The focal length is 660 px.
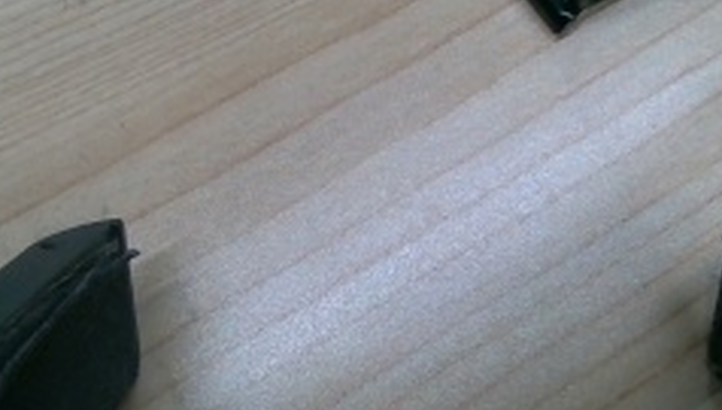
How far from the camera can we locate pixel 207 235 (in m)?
0.107

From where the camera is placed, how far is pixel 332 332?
10.2cm

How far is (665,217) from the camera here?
0.354ft

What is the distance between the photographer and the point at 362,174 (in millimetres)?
111

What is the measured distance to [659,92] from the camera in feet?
0.378

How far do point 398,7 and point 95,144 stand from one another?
2.33 inches

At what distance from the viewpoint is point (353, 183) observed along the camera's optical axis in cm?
11.0

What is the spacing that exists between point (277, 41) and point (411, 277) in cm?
4.9

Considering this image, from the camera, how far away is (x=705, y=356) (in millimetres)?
101

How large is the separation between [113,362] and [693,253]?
0.089m

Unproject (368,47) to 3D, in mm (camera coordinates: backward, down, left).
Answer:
(-119, -28, -1)

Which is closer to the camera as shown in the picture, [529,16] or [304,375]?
[304,375]

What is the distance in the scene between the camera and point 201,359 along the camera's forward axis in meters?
0.101

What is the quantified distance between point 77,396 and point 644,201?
0.292 ft

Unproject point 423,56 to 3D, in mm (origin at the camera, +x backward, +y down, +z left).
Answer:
(-118, -26, -11)

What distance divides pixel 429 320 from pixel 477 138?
32 millimetres

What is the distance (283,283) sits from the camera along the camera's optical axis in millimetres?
105

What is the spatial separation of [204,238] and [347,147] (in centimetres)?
2.8

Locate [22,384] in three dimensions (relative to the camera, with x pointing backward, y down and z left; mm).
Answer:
(-63, 17, 33)
